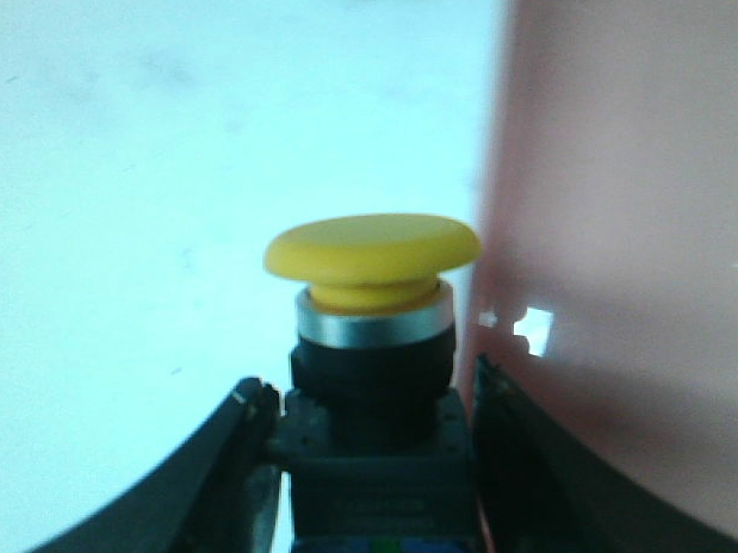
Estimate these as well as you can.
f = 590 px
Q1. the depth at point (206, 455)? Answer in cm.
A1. 8.4cm.

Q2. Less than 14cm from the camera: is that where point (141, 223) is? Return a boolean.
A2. False

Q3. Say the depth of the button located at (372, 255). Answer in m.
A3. 0.093m.

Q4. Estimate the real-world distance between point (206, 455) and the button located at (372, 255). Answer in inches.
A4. 1.5in.

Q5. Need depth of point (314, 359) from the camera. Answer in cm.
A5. 9.9cm.

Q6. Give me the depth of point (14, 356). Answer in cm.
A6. 31.6cm.

